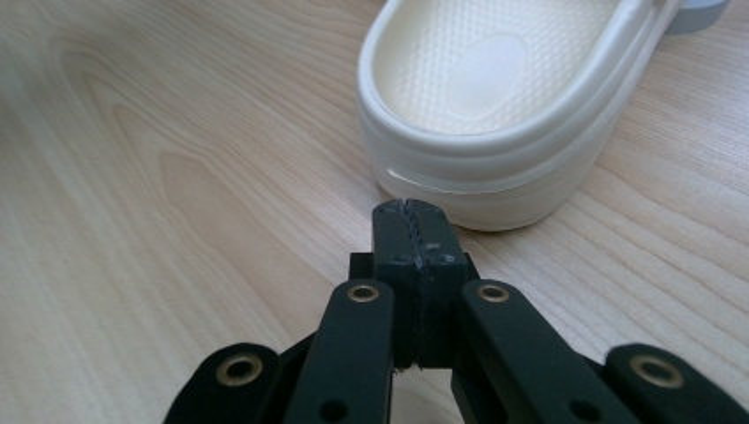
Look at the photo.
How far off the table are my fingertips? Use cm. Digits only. 3.2
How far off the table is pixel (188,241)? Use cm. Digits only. 0.0
